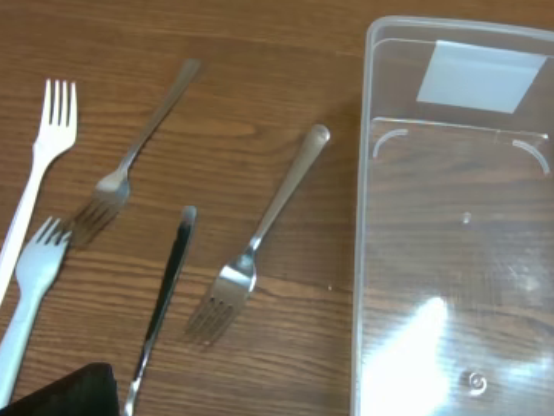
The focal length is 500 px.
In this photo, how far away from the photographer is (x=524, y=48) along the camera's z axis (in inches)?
12.70

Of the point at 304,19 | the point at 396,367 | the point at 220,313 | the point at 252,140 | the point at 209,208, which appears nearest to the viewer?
the point at 396,367

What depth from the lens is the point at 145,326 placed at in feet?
1.114

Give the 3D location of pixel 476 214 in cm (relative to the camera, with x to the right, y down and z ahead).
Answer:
(15.4, 0.5, 36.6)

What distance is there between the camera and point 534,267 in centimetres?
34.5

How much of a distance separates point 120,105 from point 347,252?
215mm

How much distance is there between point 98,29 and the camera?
455 mm

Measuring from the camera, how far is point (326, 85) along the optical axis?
42.4cm

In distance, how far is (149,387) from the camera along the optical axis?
0.323 m

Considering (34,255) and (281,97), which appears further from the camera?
(281,97)

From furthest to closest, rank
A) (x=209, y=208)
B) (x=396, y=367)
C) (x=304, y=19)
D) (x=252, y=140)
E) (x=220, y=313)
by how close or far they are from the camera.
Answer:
(x=304, y=19) → (x=252, y=140) → (x=209, y=208) → (x=220, y=313) → (x=396, y=367)

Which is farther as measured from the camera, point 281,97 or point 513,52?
point 281,97

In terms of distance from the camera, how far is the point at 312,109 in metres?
0.413

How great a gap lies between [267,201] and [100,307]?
131mm

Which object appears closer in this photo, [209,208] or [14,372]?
[14,372]

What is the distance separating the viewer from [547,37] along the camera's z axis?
0.314 meters

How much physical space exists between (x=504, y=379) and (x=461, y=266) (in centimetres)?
8.3

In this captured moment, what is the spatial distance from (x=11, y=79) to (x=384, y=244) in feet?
1.053

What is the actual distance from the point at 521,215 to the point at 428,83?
0.411ft

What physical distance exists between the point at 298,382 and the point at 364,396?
4.3 cm

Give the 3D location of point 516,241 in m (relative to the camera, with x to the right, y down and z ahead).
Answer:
(0.182, 0.026, 0.355)

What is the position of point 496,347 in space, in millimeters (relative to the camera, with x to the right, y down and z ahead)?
(150, 96, 322)

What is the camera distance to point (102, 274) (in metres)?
0.357
